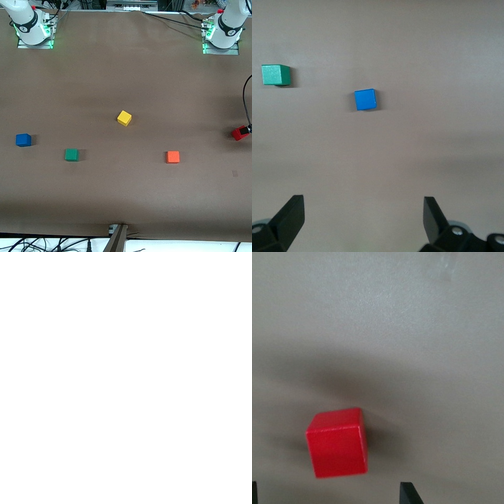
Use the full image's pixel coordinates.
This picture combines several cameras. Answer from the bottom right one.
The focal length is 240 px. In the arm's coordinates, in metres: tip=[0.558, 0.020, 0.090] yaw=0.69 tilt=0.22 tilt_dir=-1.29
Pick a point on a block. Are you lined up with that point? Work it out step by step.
Block: at (337, 442)
Going straight down, the gripper lands at: (337, 451)
Gap right in the image ≈ -0.001 m
Gap up in the image ≈ 0.008 m
Image right, in the arm's axes = (cos(yaw), sin(yaw)) = (cos(0.69), sin(0.69)) = (0.771, 0.637)
Image up, in the arm's axes = (-sin(yaw), cos(yaw)) = (-0.637, 0.771)
Move = gap right * image right + gap up * image up = -0.001 * (0.771, 0.637) + 0.008 * (-0.637, 0.771) = (-0.006, 0.006) m
Target = tip + move = (0.558, 0.020) + (-0.006, 0.006) = (0.552, 0.026) m
Length of the move = sqrt((-0.006)^2 + 0.006^2) = 0.008 m
Lined up (within 0.02 m)? 0.008 < 0.02, so yes
